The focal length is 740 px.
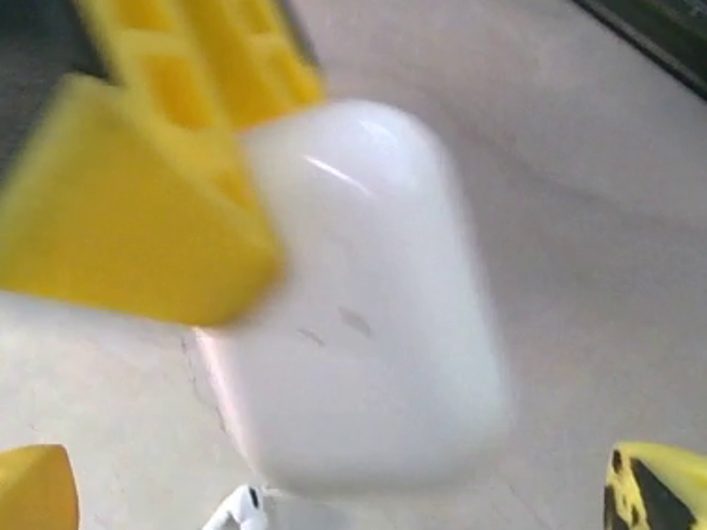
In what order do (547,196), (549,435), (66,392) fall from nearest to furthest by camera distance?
1. (549,435)
2. (66,392)
3. (547,196)

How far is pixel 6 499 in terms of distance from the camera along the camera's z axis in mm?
76

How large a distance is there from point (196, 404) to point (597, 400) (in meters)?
0.194

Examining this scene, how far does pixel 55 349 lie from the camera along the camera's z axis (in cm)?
39.4

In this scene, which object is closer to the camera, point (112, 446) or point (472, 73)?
point (112, 446)

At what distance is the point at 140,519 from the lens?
1.130 feet

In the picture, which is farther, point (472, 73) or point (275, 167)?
point (472, 73)

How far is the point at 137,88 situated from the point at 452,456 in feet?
0.206

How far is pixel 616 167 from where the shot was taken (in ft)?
1.378

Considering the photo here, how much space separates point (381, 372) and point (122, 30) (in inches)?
2.15

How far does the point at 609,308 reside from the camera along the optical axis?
37.6cm

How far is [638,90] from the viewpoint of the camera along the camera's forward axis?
44.7 centimetres

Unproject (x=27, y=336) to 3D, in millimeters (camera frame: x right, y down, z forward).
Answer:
(-179, 39, 400)

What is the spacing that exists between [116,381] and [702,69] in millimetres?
375

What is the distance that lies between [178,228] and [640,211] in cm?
36.3

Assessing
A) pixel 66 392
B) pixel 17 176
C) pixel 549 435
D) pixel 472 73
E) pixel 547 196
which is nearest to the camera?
pixel 17 176

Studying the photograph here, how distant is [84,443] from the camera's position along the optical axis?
0.366 meters

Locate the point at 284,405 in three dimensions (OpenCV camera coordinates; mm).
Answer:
(-10, 20, 105)

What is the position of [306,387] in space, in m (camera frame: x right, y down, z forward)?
(-0.007, 0.017, 0.103)

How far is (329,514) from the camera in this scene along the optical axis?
13.32 inches

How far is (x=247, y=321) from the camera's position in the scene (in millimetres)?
102

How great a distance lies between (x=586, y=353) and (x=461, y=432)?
284 mm

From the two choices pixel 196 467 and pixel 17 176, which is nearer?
pixel 17 176
